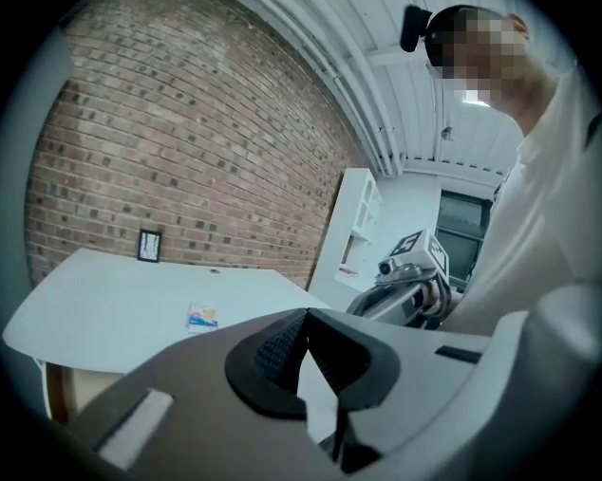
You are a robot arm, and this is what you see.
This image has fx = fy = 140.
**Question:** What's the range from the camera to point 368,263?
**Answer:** Roughly 2.11 m from the viewpoint.

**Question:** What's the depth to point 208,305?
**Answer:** Roughly 0.44 m.

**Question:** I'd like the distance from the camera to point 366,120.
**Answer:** That's 1.30 m.

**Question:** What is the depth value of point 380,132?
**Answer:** It's 1.31 m away.

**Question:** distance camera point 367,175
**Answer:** Roughly 1.29 m from the viewpoint.

